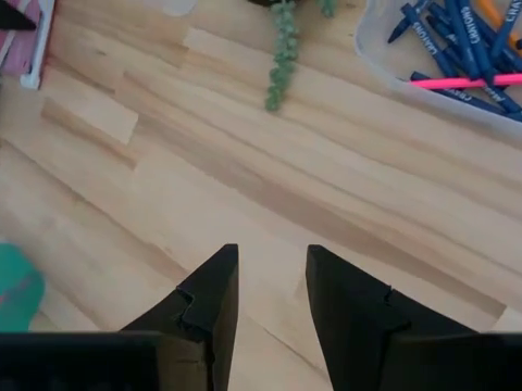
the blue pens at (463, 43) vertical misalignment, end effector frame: Up by 72mm
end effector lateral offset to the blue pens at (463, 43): Right by 162mm
